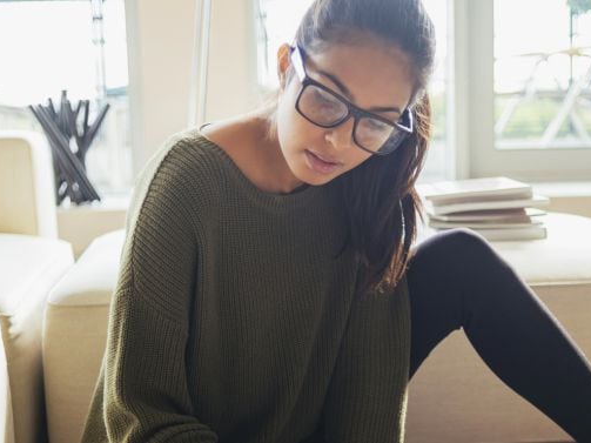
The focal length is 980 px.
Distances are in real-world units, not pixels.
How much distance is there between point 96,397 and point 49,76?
2453mm

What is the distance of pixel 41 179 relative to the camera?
225cm

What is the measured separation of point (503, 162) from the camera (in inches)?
137

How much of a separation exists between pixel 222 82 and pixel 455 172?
0.88m

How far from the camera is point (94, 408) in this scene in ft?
3.91

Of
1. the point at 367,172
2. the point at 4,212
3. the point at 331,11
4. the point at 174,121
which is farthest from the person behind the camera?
the point at 174,121

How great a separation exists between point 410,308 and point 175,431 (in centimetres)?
40

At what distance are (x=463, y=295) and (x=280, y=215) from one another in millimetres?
283

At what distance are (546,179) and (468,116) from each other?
386 millimetres

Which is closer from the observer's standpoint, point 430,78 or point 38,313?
point 430,78

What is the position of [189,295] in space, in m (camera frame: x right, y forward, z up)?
(-0.12, 1.12, -0.08)

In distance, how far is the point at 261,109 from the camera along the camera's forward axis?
1.23 meters

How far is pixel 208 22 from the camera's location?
8.25 feet

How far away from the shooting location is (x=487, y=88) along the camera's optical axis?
343 centimetres

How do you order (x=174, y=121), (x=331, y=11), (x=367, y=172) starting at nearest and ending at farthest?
(x=331, y=11), (x=367, y=172), (x=174, y=121)

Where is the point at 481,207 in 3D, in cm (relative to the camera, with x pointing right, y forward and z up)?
(38, 199, 3)

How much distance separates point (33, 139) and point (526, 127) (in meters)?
1.92

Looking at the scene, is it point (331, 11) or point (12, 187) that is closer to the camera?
point (331, 11)

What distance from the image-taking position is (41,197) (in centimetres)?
224

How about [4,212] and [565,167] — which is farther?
[565,167]

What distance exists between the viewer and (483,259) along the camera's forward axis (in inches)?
50.8

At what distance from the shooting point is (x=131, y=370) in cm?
105

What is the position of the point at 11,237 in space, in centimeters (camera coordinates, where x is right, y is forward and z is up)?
(-59, 210, -3)
